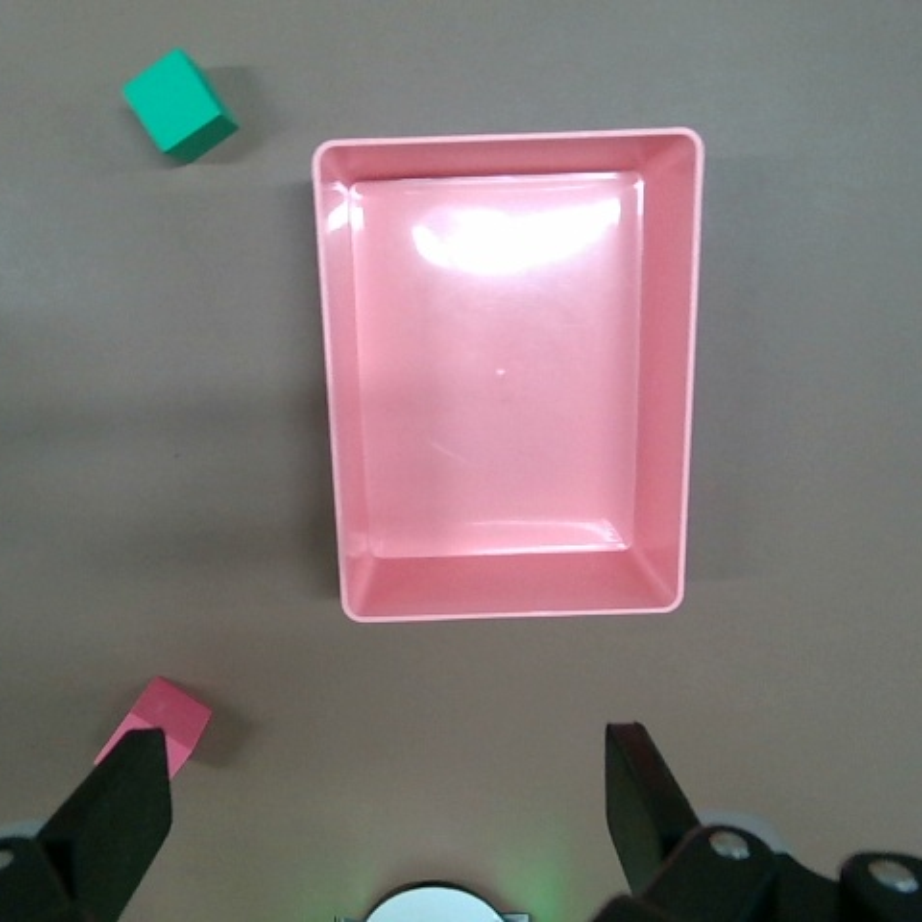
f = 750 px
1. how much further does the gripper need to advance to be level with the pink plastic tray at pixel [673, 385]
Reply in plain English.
The forward distance from the fingertips along the approach axis to the pink plastic tray at pixel [673, 385] is 0.360 meters.
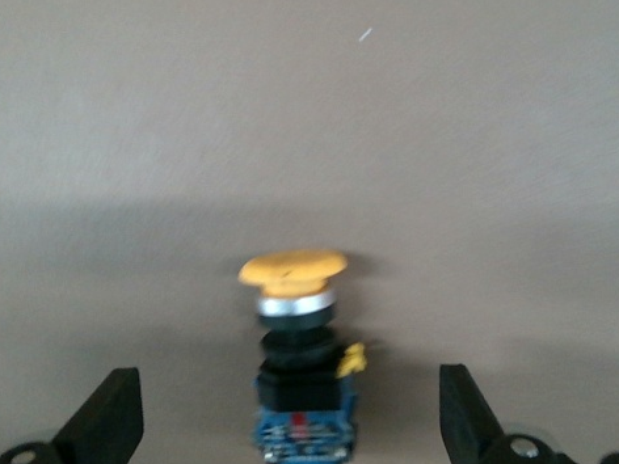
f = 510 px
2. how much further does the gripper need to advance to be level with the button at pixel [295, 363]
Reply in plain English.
The forward distance from the fingertips along the approach axis to the button at pixel [295, 363] is 0.022 meters.
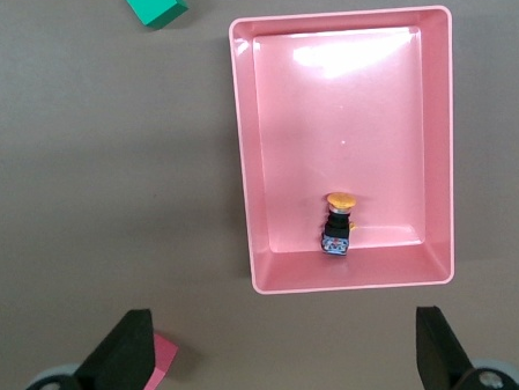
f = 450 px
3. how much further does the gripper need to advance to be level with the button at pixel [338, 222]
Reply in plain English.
The forward distance from the fingertips along the approach axis to the button at pixel [338, 222] is 0.427 meters.
